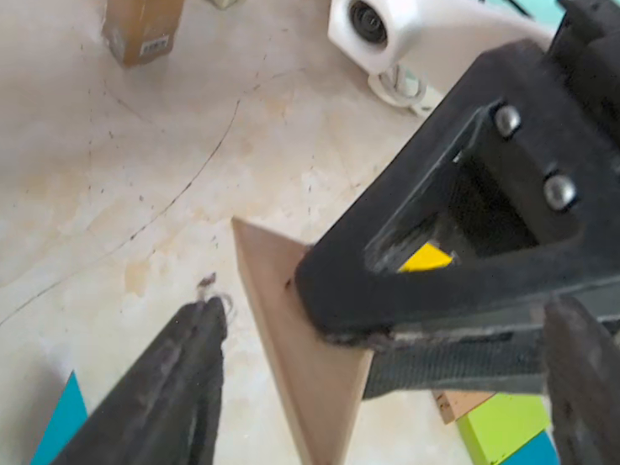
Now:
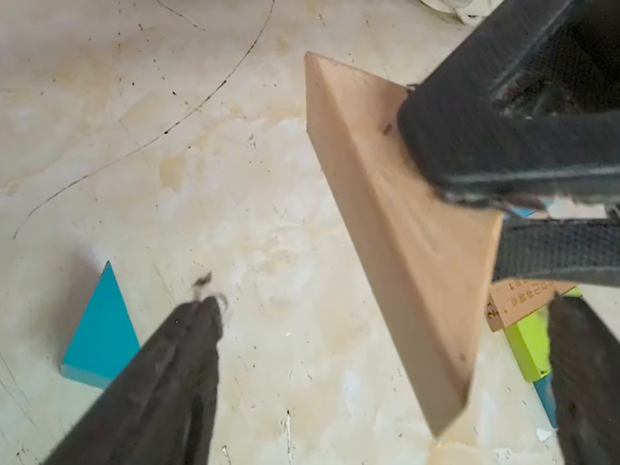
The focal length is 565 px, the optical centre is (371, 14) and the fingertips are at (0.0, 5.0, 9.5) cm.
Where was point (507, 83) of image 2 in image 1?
[383, 238]
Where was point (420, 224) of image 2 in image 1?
[307, 362]
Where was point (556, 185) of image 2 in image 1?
[407, 326]
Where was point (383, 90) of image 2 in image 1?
[288, 250]
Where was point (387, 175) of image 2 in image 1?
[286, 320]
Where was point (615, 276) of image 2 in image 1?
[481, 384]
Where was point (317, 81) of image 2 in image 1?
[241, 240]
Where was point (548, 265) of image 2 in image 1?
[426, 378]
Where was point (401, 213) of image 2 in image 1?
[294, 353]
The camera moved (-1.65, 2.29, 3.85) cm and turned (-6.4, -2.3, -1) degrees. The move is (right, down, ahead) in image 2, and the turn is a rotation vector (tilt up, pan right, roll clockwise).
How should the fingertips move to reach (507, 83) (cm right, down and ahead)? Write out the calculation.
In image 1: (383, 238)
Lens distortion: small
With the camera's turn undone = (383, 238) rotated by (6.4, 2.3, 1) degrees = (402, 168)
Parallax in x = 402 - 507 = -105 px
Pixels from centre = 402 - 371 = 31 px
Depth = (focal length * move right - pixels from centre * move ahead) / parallax = (565 * (-1.65) - 31 * 3.85) / (-105) = (-932.25 - 119.35) / (-105) = -1051.6 / (-105) = 10.0 cm
Right of the camera = (x - centre x) * depth / focal length = (507 - 371) * 10.0 / 565 = 2.4 cm
Down from the camera = (y - centre y) * depth / focal length = (83 - 14) * 10.0 / 565 = 1.2 cm
From the fingertips = (right, down, depth) - fingertips = (2.4, 1.2, 10.0) - (0.0, 5.0, 9.5) = (2.4, -3.8, 0.5) cm
Between the fingers? no
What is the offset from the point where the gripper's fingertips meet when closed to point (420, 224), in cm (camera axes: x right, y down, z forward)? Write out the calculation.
In image 1: (307, 362)
Lens distortion: small
With the camera's turn undone = (307, 362) rotated by (6.4, 2.3, 1) degrees = (328, 278)
Parallax in x = 328 - 420 = -92 px
Pixels from centre = 328 - 371 = -43 px
Depth = (focal length * move right - pixels from centre * move ahead) / parallax = (565 * (-1.65) - (-43) * 3.85) / (-92) = (-932.25 - (-165.55)) / (-92) = -766.7 / (-92) = 8.3 cm
Right of the camera ≈ 0.7 cm
Down from the camera ≈ 2.9 cm
From the fingertips = (right, down, depth) - fingertips = (0.7, 2.9, 8.3) - (0.0, 5.0, 9.5) = (0.7, -2.1, -1.2) cm
Between the fingers? no
